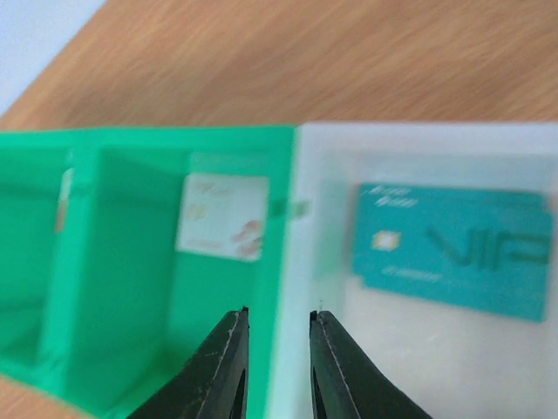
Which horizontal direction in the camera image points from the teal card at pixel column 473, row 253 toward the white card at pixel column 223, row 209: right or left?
left
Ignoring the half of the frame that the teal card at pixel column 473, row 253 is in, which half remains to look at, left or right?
left
